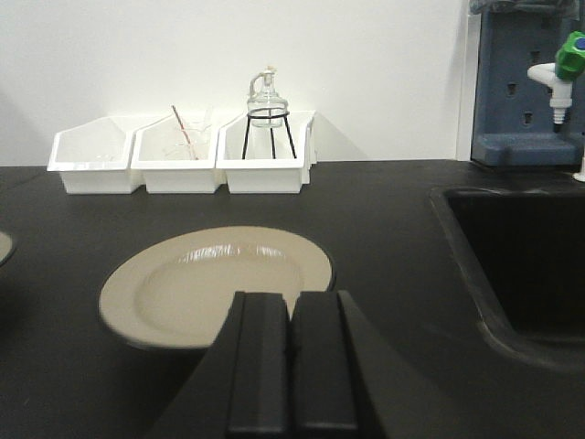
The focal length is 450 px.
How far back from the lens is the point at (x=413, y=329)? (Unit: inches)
16.5in
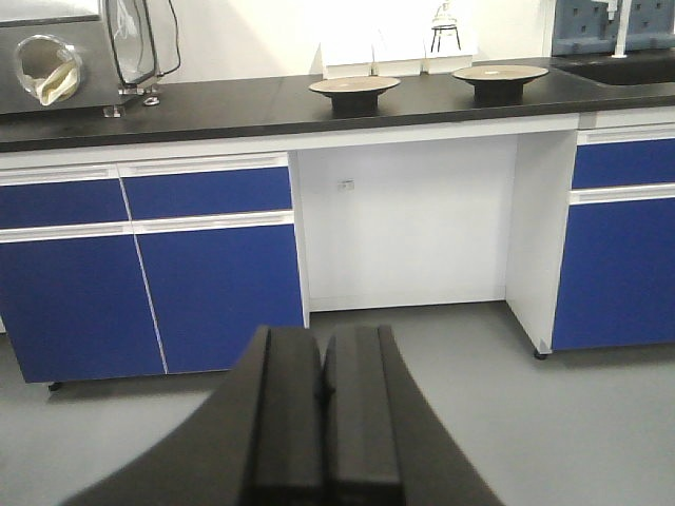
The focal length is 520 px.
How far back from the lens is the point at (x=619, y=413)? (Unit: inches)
51.1in
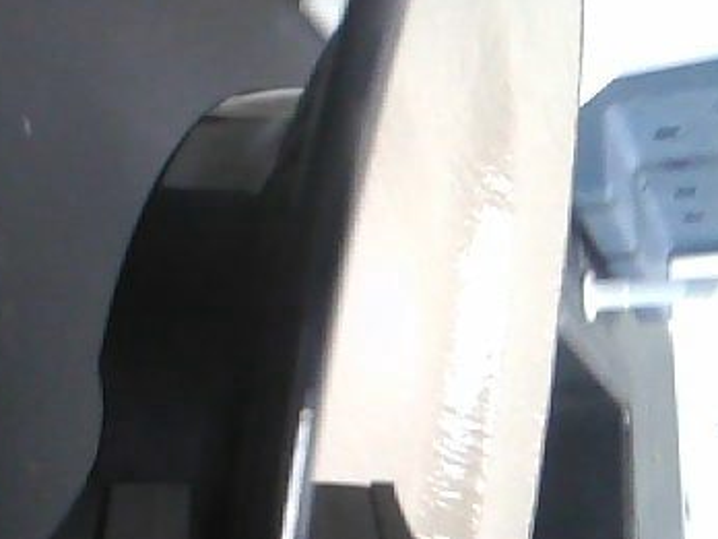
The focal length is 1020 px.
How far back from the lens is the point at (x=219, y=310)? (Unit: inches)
5.0in
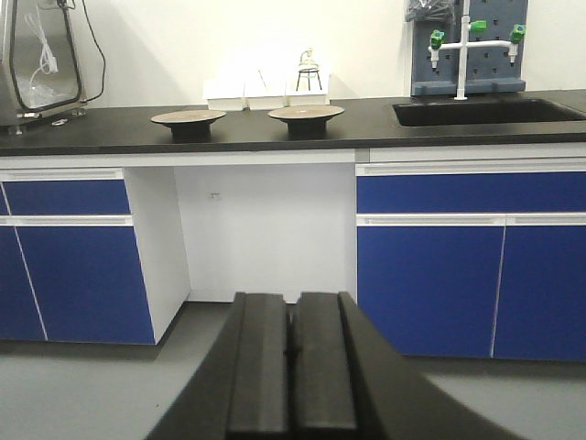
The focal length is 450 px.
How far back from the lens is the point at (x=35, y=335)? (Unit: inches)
62.3in
